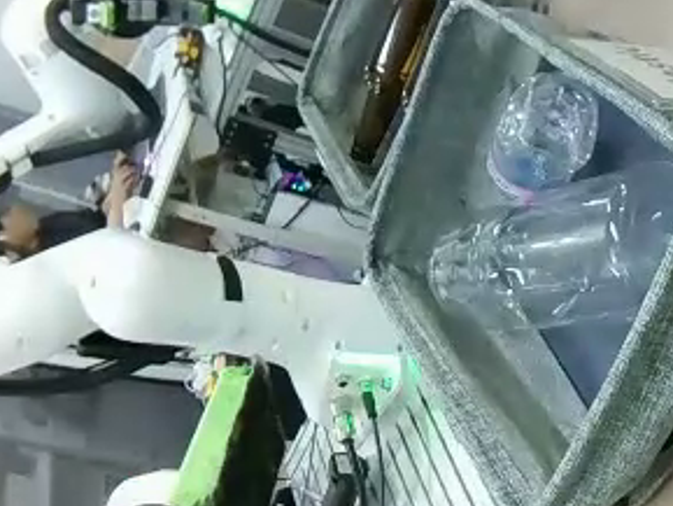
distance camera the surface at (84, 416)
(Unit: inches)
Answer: About 156.9 in
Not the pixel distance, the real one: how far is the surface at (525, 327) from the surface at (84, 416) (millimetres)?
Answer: About 3753 mm
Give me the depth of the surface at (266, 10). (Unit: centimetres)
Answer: About 226.6 cm
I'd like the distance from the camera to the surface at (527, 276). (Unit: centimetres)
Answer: About 57.7 cm
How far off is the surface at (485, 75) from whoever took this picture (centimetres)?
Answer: About 59.0 cm
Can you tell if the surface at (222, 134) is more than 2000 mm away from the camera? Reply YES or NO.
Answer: YES
